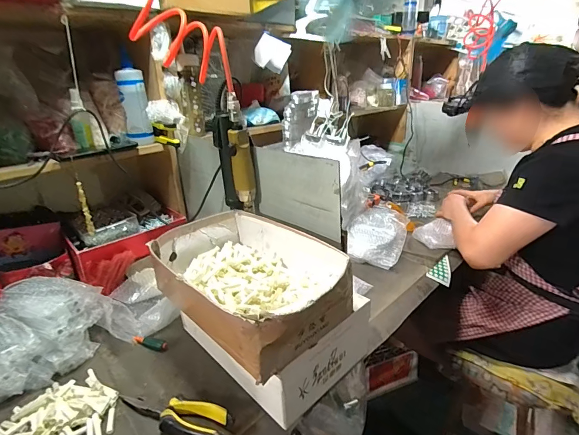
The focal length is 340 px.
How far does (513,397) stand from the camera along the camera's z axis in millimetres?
850

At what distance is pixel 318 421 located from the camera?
71.3 cm

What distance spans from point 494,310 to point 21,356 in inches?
38.23

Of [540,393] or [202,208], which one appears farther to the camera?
[540,393]

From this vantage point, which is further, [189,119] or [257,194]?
[189,119]

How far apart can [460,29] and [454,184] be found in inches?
41.54

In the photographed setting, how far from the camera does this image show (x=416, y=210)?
1.119 m

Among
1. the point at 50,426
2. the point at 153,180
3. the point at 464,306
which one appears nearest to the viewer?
the point at 50,426

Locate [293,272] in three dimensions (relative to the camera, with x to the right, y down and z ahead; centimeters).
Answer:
(0.6, 9.1, 56.6)

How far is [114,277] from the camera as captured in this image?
73.3cm

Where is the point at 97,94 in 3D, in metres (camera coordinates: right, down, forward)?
(-0.455, -0.292, 0.794)

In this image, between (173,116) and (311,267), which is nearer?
(311,267)

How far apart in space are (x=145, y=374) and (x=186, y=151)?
1.598 ft

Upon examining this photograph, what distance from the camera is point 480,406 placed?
4.087 feet

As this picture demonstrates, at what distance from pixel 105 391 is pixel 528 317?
87.4cm

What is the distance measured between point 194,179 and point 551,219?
2.619 ft

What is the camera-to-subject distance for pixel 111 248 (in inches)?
29.42

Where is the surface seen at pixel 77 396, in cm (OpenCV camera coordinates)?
(-30.5, 25.6, 49.5)

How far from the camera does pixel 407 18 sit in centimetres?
154.8

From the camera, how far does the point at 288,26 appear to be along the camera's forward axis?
1030 mm

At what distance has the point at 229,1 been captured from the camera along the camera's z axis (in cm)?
84.0

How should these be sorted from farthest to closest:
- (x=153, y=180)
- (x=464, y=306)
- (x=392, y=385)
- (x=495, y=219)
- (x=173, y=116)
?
(x=392, y=385) → (x=153, y=180) → (x=464, y=306) → (x=173, y=116) → (x=495, y=219)

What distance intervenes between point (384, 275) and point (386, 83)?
41.51 inches
